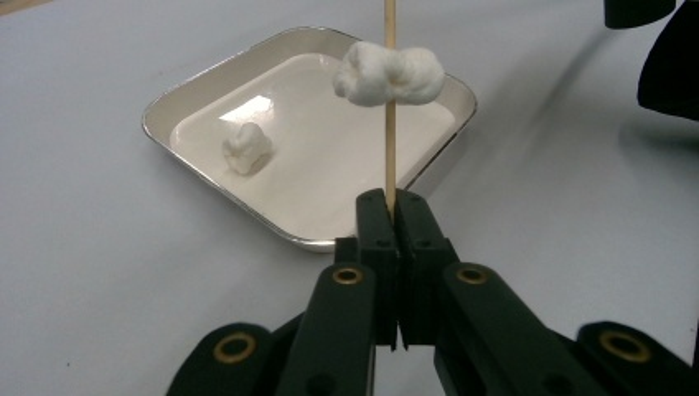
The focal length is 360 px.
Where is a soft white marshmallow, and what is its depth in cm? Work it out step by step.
Position in the image: (248, 144)
Edges: (229, 162), (262, 132)
Span in pixels = √((262 - 229)² + (162 - 132)²) = 45 px
Real span ≈ 2.3 cm
Depth = focal length × real span / span in pixels = 360 × 2.3 / 45 = 18.4 cm
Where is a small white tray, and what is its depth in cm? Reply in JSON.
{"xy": [267, 86], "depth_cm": 24.2}
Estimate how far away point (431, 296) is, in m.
0.075
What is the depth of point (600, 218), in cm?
17.9
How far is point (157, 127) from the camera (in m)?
0.199
